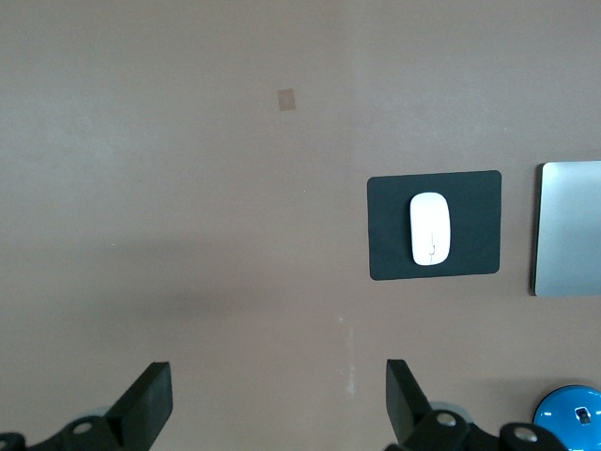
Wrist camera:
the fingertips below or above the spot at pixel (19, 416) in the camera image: Above.
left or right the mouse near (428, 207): Right.
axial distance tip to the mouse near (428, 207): 38.9 centimeters.
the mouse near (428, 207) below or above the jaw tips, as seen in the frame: Above.
